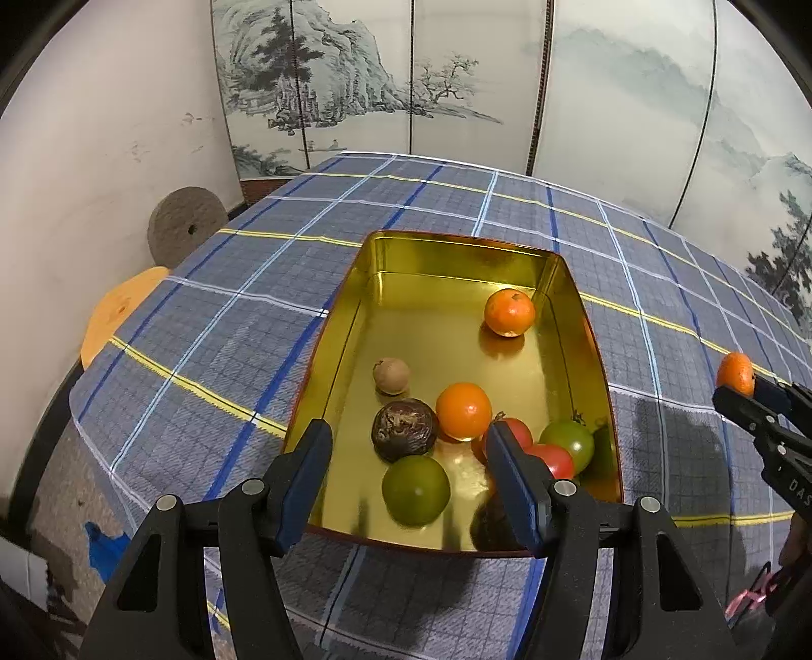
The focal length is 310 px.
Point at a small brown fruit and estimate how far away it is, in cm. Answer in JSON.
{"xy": [391, 375], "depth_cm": 19.9}
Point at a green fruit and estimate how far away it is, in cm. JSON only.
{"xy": [415, 490], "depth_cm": 14.2}
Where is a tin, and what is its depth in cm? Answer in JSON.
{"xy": [457, 240], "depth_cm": 26.0}
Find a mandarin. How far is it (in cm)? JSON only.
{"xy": [509, 311], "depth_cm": 22.9}
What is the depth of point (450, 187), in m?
0.449
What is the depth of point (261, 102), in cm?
98.5
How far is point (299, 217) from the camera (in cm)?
38.7
